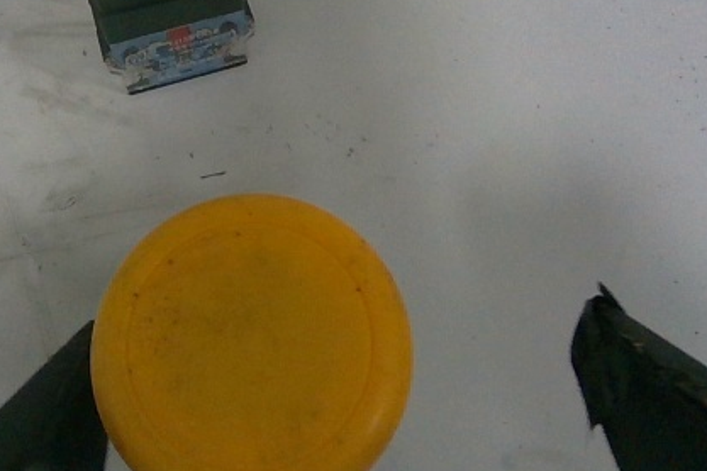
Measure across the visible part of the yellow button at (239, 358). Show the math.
Actual span ≈ 3.7 cm
Edge pixels: (92, 358), (411, 358)
Span in the image = 411 - 92 = 319 px
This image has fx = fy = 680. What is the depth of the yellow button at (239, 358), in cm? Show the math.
Distance = focal length * actual span / span in the image = 680 * 3.7 / 319 = 7.9 cm
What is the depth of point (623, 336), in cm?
9.0
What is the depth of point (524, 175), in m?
0.165
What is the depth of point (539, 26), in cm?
18.1
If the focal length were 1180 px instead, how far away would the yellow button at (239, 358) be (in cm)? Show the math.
Distance = focal length * actual span / span in the image = 1180 * 3.7 / 319 = 13.7 cm
